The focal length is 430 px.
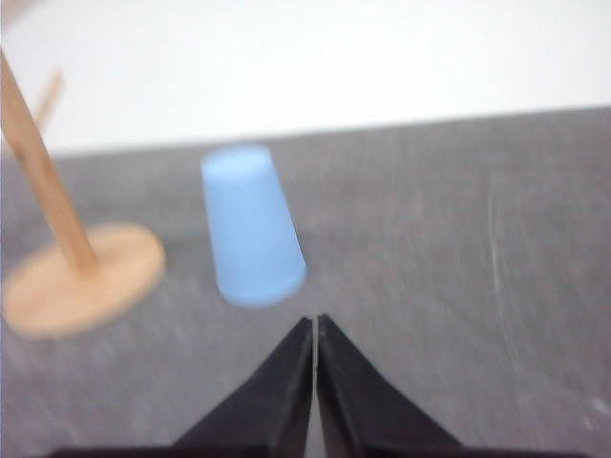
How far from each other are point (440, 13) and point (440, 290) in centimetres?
46.0

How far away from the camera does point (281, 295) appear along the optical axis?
1.213 ft

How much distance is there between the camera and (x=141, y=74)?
27.98 inches

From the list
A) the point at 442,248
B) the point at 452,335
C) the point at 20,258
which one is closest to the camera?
the point at 452,335

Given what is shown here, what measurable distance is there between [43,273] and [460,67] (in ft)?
2.007

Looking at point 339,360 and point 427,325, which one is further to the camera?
point 427,325

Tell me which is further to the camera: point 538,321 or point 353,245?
point 353,245

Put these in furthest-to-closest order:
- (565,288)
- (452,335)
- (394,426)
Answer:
(565,288) > (452,335) > (394,426)

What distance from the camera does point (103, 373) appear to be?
1.035 feet

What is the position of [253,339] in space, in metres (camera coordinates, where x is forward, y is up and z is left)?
(0.329, -0.085, 0.046)

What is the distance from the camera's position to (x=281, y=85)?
27.48 inches

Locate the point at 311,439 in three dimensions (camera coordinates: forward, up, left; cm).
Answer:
(25.3, -12.4, 0.1)

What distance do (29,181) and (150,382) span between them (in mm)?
202

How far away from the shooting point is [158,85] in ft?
2.351

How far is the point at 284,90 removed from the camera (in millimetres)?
701

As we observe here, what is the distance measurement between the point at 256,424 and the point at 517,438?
223 millimetres

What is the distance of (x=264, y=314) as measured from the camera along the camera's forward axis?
351mm

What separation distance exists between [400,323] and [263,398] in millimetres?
257

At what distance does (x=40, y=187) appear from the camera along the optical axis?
1.206 feet

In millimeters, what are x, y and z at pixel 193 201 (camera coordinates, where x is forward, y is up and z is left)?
(548, 33, 153)

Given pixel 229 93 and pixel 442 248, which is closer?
pixel 442 248

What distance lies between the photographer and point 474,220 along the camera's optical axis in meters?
0.433

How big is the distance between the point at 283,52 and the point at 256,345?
50.2cm
